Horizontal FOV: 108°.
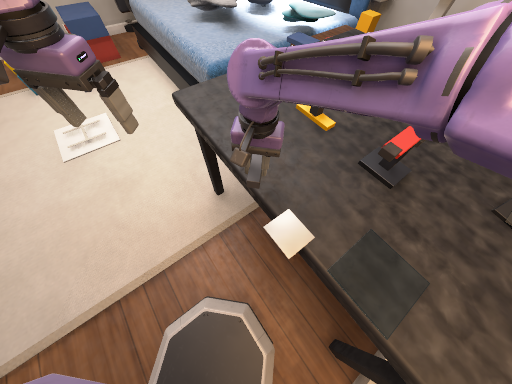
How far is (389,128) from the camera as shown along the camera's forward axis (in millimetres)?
691

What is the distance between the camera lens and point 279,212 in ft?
1.660

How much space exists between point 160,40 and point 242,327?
2.463 metres

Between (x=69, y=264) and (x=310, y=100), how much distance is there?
63.07 inches

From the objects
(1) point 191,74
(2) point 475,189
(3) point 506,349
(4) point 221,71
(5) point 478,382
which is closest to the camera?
(5) point 478,382

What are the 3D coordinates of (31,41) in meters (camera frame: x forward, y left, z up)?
(0.216, 0.259, 0.174)

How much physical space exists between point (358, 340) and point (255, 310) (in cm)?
56.4

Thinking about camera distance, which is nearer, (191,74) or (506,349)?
(506,349)

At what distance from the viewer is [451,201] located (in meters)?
0.540

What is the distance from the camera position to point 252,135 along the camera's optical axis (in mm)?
299

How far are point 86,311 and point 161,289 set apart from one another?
0.381 meters

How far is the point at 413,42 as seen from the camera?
0.340 ft

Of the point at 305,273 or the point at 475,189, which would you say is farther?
the point at 305,273

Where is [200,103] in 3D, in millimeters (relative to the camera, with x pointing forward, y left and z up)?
(732, 217, 345)

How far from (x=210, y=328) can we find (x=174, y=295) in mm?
387

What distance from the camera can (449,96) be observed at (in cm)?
9.4

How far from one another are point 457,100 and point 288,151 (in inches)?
20.91

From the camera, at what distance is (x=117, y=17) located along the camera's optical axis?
2.646 m

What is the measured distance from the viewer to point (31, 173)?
1.449m

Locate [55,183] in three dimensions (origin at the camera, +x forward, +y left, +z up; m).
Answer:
(1.410, 1.508, 0.064)

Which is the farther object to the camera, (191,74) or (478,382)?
(191,74)

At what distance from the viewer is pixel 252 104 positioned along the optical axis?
257 millimetres

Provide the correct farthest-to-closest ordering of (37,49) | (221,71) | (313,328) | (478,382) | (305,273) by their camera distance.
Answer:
1. (221,71)
2. (305,273)
3. (313,328)
4. (478,382)
5. (37,49)
